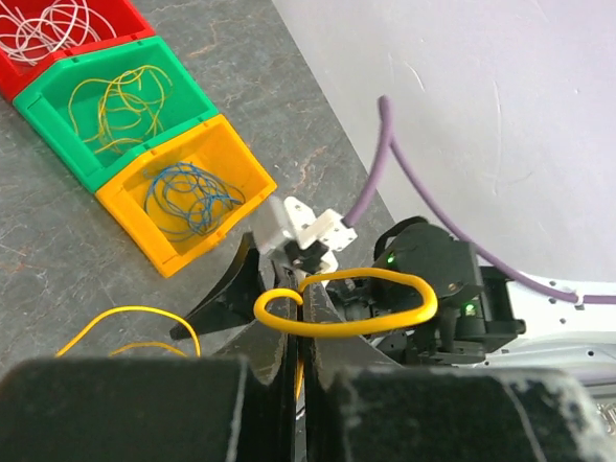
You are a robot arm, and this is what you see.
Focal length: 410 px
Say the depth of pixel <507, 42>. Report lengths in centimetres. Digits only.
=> 66.3
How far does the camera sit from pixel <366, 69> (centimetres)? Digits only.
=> 81.9
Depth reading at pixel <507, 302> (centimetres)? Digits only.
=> 33.9
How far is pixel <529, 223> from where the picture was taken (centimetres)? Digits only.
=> 72.5
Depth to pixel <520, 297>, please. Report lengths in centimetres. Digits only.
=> 34.5
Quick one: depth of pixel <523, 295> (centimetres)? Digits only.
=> 34.6
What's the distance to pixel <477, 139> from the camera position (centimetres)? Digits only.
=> 73.4
